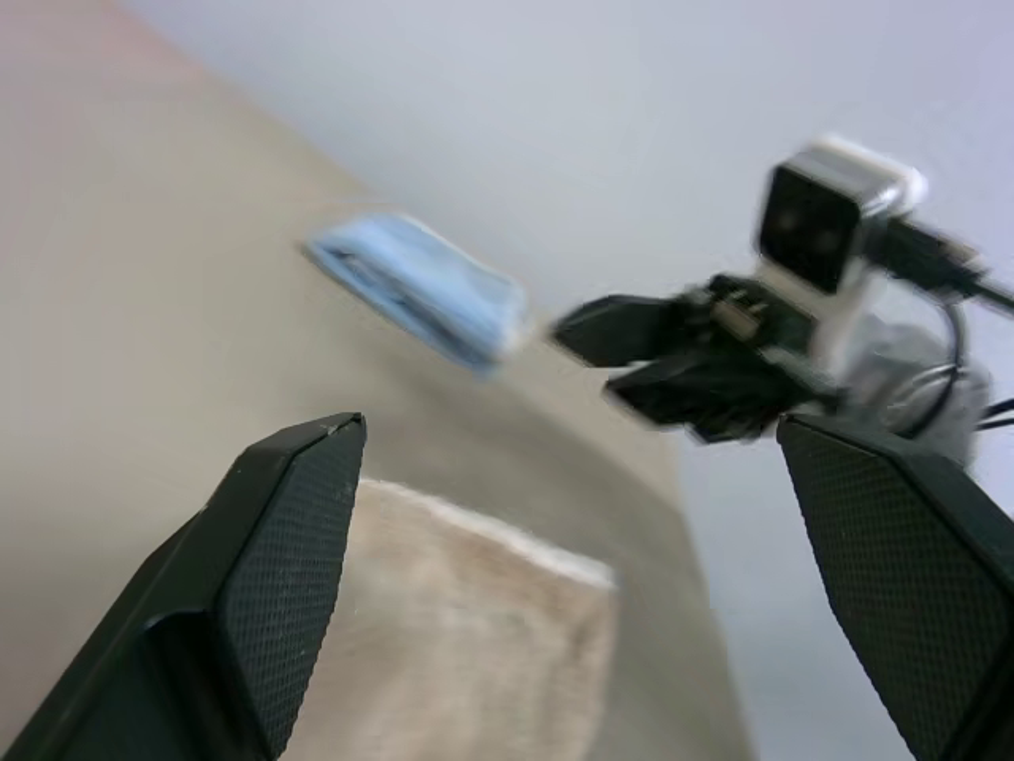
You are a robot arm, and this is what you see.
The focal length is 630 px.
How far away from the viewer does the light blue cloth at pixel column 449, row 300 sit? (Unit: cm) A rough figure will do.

48 cm

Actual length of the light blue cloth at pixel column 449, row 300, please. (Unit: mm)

159 mm

